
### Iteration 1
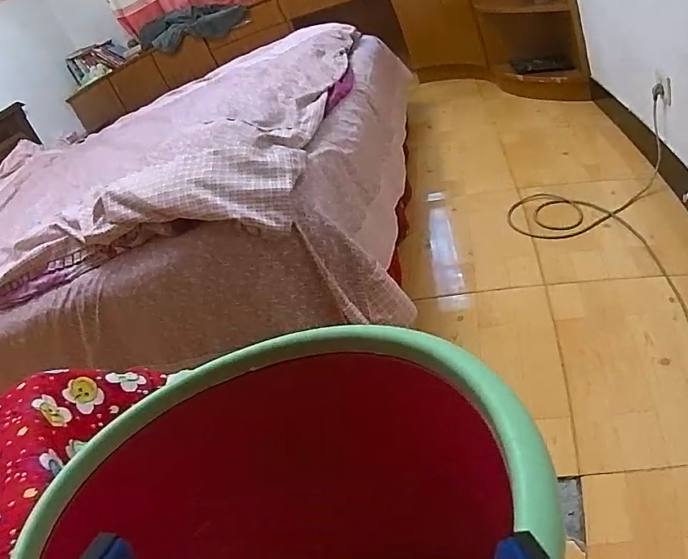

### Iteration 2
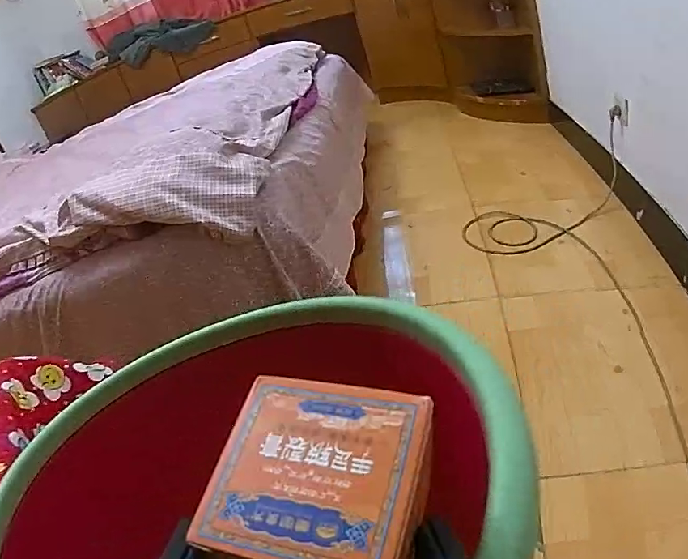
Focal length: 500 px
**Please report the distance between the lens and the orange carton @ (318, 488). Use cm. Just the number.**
9

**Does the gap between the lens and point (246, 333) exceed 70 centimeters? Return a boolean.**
false

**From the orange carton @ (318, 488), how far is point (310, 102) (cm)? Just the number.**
130

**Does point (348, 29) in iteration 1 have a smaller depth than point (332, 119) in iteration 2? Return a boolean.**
false

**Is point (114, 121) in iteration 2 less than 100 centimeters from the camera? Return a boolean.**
false

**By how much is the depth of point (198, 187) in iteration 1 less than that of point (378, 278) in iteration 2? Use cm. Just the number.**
64

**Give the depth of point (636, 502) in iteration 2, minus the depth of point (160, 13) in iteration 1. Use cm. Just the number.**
-234

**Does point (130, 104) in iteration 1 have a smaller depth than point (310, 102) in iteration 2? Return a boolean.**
false

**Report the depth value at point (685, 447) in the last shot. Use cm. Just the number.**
70

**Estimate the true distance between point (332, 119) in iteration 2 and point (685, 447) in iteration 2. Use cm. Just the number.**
115

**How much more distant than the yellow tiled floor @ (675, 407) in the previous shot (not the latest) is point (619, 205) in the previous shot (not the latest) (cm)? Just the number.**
54

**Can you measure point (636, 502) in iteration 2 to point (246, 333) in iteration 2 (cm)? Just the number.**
72

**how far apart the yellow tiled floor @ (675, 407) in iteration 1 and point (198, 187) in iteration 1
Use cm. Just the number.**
88

